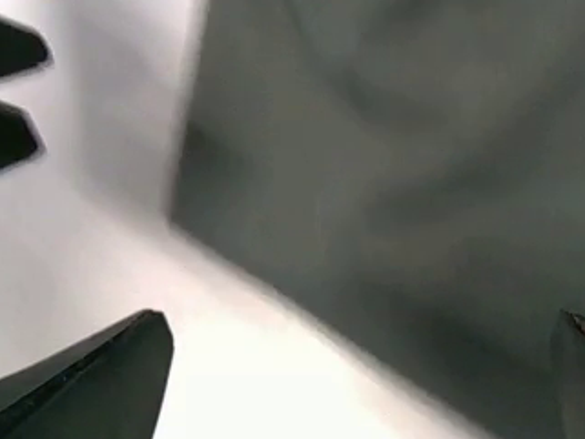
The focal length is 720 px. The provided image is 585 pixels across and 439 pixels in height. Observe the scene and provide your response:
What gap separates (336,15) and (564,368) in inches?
5.76

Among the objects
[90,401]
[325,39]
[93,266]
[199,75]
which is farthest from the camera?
[93,266]

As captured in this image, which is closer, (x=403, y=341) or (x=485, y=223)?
(x=485, y=223)

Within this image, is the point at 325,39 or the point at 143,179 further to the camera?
the point at 143,179

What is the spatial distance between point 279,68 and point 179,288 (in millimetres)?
117

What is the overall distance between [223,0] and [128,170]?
0.098 meters

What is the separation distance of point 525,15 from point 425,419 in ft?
0.450

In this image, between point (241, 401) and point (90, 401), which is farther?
point (241, 401)

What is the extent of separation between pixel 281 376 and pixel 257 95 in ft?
0.364

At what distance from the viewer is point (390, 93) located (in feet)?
0.749

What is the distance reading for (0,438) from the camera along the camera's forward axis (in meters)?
0.090

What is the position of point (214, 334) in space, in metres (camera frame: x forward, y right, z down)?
(0.314, -0.033, 0.050)

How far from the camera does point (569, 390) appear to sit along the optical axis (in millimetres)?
130

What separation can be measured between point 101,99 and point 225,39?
8.8 cm

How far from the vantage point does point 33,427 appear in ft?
0.319

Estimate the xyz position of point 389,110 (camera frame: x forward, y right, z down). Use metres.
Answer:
(0.230, 0.031, -0.035)

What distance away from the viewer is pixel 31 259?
1.358 ft

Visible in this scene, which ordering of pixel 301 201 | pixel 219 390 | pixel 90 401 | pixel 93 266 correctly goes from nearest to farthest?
pixel 90 401
pixel 301 201
pixel 219 390
pixel 93 266

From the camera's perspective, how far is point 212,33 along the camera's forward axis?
0.920 ft

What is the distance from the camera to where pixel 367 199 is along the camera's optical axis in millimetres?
243

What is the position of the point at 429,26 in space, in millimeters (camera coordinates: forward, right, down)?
(214, 41, -58)

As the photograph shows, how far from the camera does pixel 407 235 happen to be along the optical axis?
234 mm

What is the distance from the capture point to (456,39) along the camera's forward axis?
209 mm
